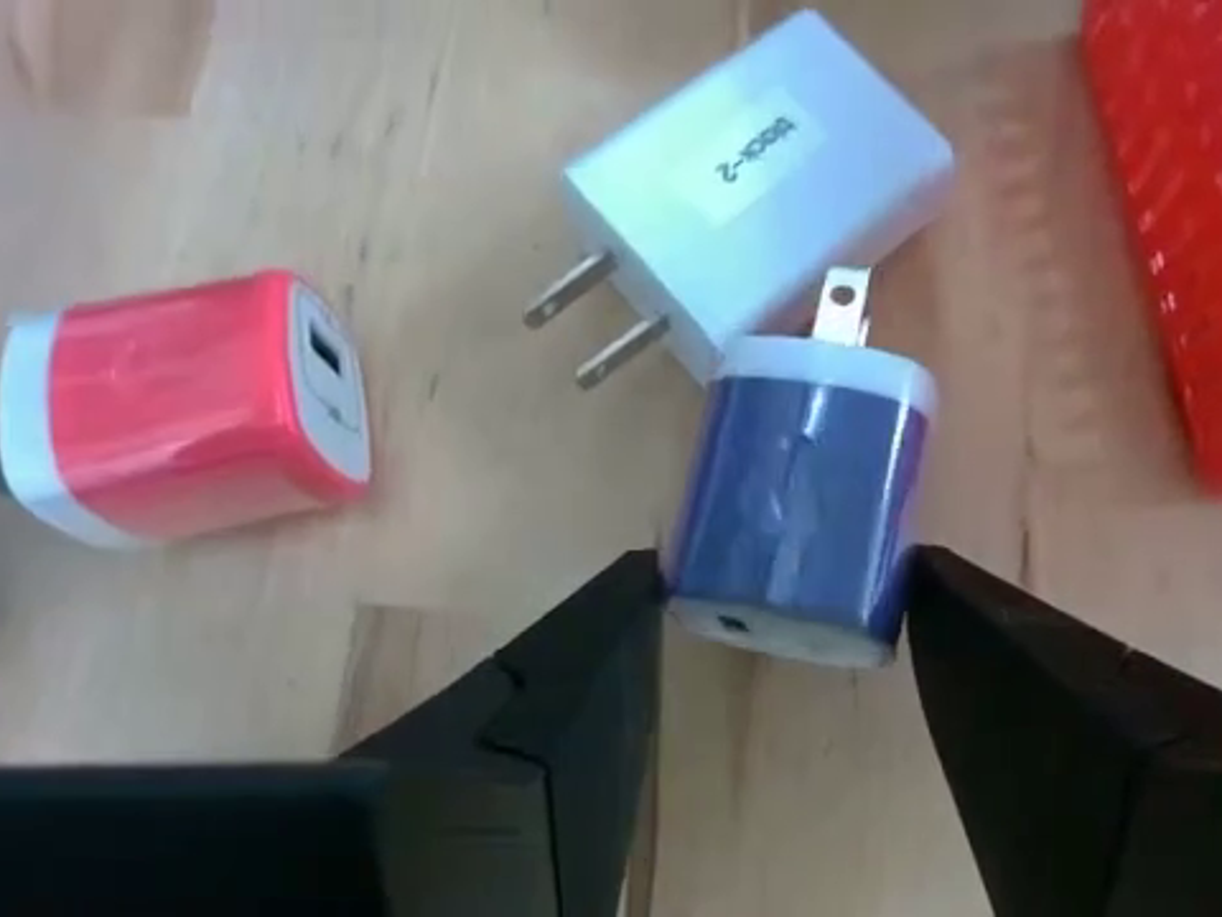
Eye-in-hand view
Q: Give the depth of the small blue charger near [785, 556] relative to the camera. Tell me briefly.
A: It's 9.3 centimetres away.
Q: The small blue charger near [785, 556], length end to end? Tell me briefly.
A: It comes to about 5.1 centimetres.
Q: Can I get the width of the small blue charger near [785, 556]? Tell me briefly.
A: About 2.6 centimetres, judging by the image.
